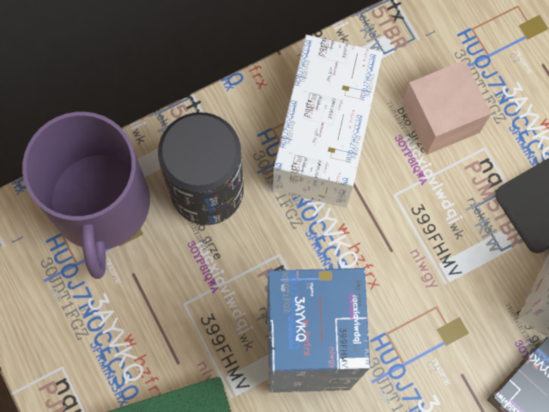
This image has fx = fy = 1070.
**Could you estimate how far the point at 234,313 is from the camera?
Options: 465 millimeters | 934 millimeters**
934 millimeters

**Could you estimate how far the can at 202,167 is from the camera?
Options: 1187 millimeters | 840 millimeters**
840 millimeters

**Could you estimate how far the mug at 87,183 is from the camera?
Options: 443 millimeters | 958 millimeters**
958 millimeters

